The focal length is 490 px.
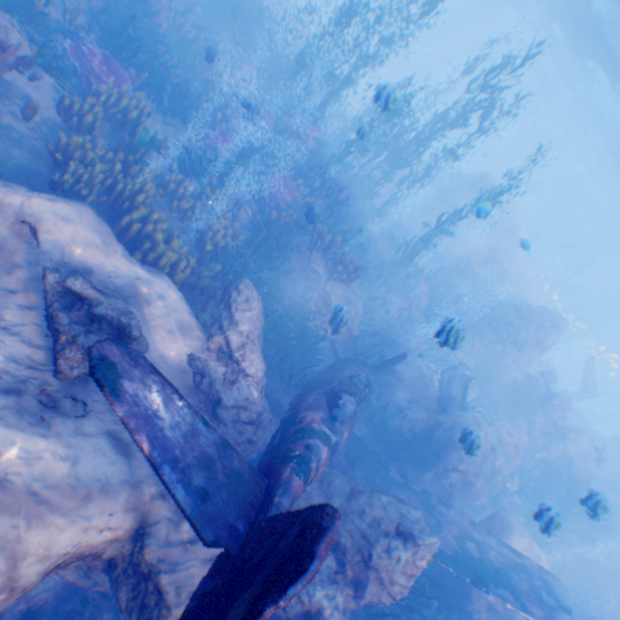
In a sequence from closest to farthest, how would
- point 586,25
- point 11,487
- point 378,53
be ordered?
point 11,487 < point 378,53 < point 586,25

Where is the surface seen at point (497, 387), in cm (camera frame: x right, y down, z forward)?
(816, 359, 2278)

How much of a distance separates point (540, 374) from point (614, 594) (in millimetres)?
9003

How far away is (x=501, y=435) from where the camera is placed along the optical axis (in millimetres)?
16860

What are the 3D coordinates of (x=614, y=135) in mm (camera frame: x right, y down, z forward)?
(21301, -12030, 39616)

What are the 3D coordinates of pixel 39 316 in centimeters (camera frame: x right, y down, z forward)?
(-360, 9, 623)

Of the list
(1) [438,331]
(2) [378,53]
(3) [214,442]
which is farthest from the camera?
(2) [378,53]

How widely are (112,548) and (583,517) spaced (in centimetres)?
2184

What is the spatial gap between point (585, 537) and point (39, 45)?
24.1 m

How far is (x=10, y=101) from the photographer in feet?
29.2

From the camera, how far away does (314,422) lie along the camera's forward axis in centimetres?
771

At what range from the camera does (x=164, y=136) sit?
12.9 metres

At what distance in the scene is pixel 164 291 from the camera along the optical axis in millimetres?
8300

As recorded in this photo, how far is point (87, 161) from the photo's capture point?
9287 millimetres

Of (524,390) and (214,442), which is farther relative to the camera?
(524,390)

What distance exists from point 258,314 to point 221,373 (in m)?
1.53

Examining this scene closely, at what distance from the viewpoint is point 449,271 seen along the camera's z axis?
26603mm

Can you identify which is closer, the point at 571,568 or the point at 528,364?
the point at 571,568

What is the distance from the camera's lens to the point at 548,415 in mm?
21861

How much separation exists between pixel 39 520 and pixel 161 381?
191cm

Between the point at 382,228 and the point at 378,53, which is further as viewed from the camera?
the point at 382,228

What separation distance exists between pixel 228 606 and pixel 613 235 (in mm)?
82749

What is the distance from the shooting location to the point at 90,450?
214 inches
